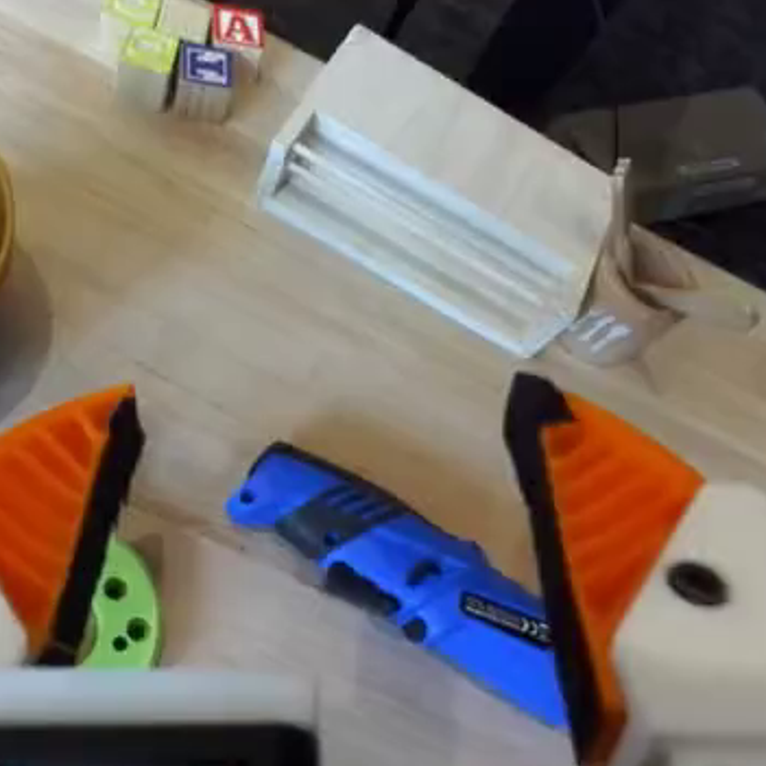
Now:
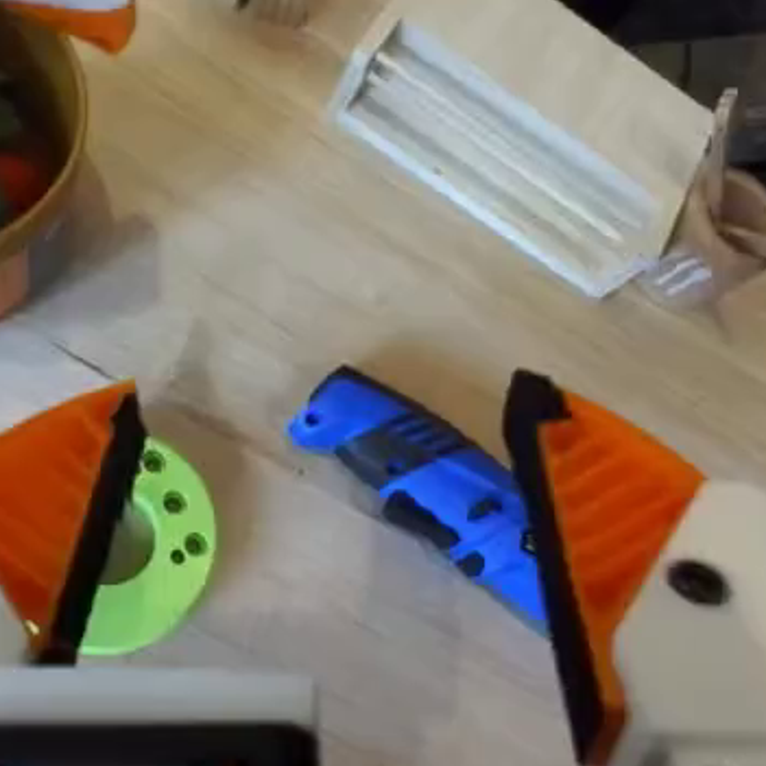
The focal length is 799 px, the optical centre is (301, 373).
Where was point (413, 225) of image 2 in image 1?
[342, 301]
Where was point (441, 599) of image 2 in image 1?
[390, 666]
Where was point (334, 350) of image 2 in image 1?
[270, 426]
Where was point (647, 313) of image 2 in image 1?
[574, 368]
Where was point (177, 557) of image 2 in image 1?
[120, 644]
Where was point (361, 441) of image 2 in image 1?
[298, 515]
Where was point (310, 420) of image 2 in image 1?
[246, 497]
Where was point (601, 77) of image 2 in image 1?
[508, 153]
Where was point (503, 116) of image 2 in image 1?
[418, 194]
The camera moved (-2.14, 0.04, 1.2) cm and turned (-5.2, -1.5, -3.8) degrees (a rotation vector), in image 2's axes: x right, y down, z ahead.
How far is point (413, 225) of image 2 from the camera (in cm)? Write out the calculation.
Match in image 1: (342, 301)
Lens distortion: small
With the camera's turn undone = (342, 301) rotated by (5.2, 1.5, 3.8) degrees = (371, 231)
Parallax in x = 371 − 413 = -42 px
Pixels from centre = 371 − 301 = 70 px
Depth = (focal length × move right − pixels from centre × move ahead) ÷ parallax = (799 × (-2.14) − 70 × 1.2) ÷ (-42) = (-1709.86 − 84) ÷ (-42) = -1793.86 ÷ (-42) = 42.7 cm
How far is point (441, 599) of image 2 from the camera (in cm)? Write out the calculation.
Match in image 1: (390, 666)
Lens distortion: small
With the camera's turn undone = (390, 666) rotated by (5.2, 1.5, 3.8) degrees = (392, 593)
Parallax in x = 392 − 441 = -49 px
Pixels from centre = 392 − 301 = 91 px
Depth = (focal length × move right − pixels from centre × move ahead) ÷ parallax = (799 × (-2.14) − 91 × 1.2) ÷ (-49) = (-1709.86 − 109.2) ÷ (-49) = -1819.06 ÷ (-49) = 37.1 cm
